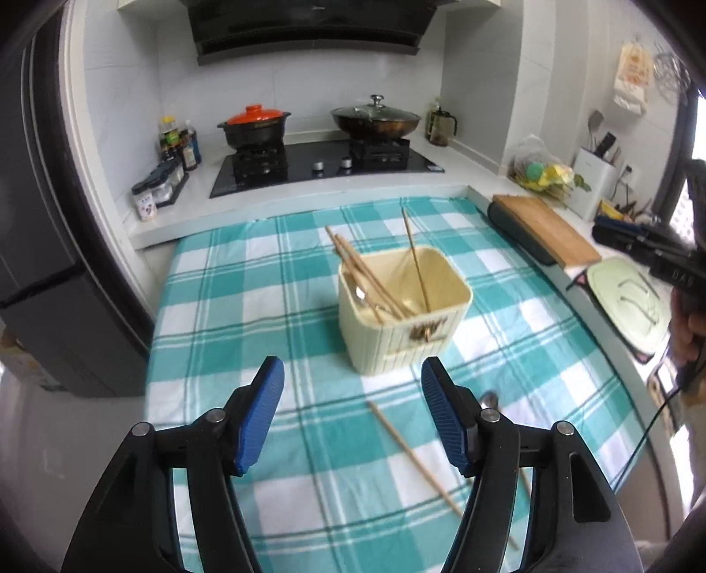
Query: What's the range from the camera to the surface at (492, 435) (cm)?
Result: 6 cm
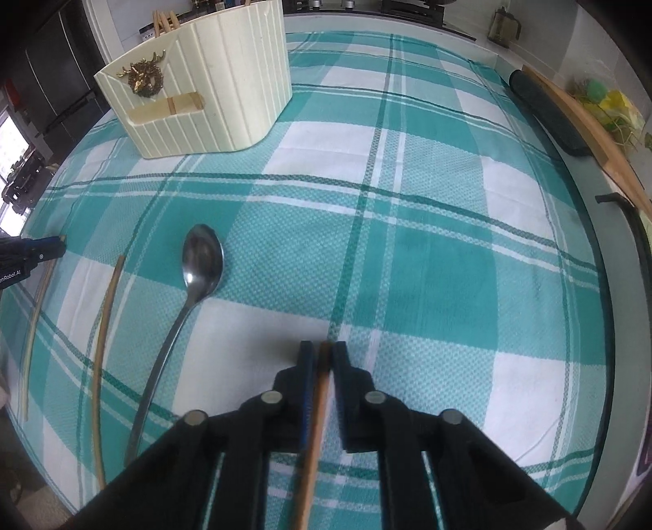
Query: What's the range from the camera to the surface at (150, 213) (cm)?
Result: 16 cm
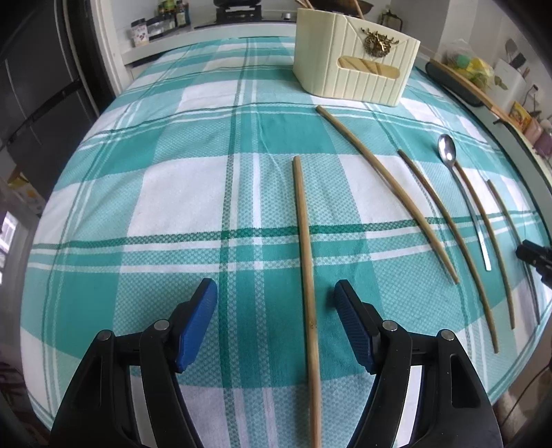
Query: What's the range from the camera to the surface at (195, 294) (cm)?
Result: 10 cm
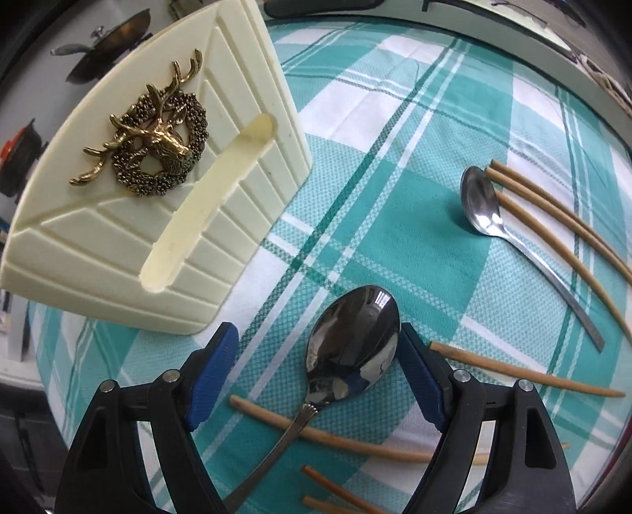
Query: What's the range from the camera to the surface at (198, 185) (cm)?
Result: 9 cm
